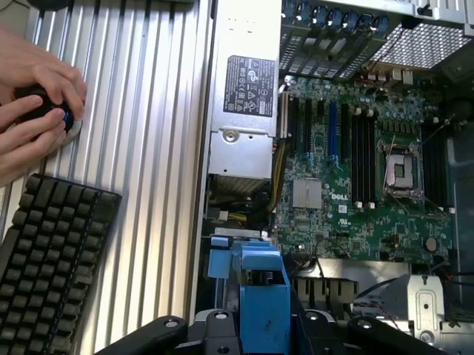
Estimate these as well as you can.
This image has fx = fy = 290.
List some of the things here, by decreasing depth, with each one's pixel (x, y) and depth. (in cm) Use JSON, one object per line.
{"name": "green motherboard", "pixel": [359, 168], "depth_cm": 45.4}
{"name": "black keyboard", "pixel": [50, 254], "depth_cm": 37.1}

